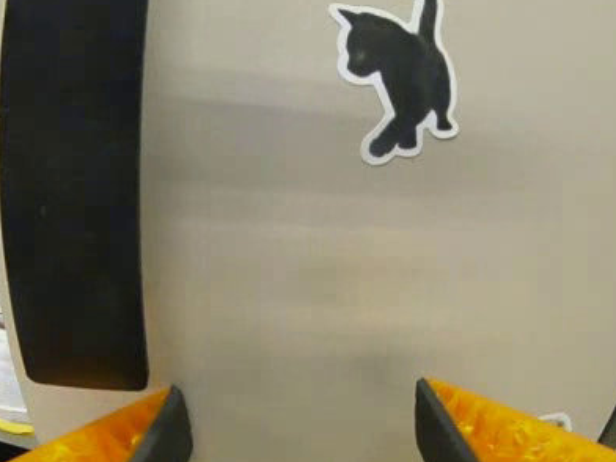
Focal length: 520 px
At what distance from the camera does pixel (326, 442) appear?
Answer:
Around 16.2 cm
At what distance from the camera does pixel (60, 374) appear?
Answer:
Around 11.5 cm
At what distance from the camera does pixel (150, 420) appear?
Answer:
Around 13.2 cm
At what distance from the camera does pixel (443, 297) appear?
Answer:
Around 15.0 cm
